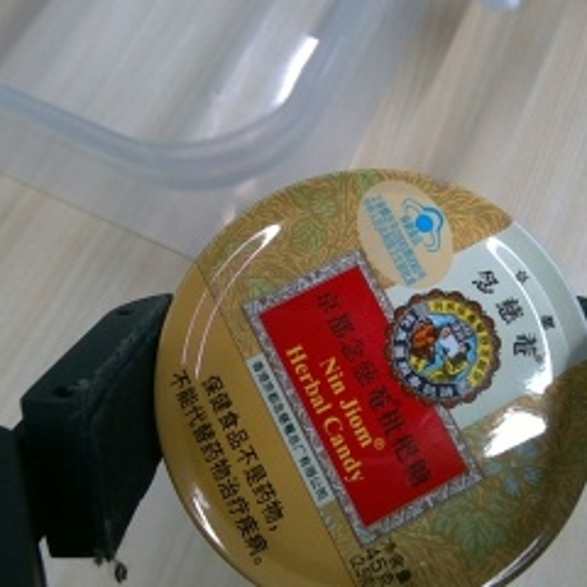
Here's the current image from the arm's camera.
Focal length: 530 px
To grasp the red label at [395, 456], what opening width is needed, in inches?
0.5 inches
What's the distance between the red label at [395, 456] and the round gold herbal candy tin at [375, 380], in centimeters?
1.1 centimeters
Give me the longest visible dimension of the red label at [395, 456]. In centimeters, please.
3.3 centimeters
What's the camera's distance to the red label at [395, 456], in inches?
2.9 inches
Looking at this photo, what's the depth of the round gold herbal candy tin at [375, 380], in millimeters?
76 millimeters
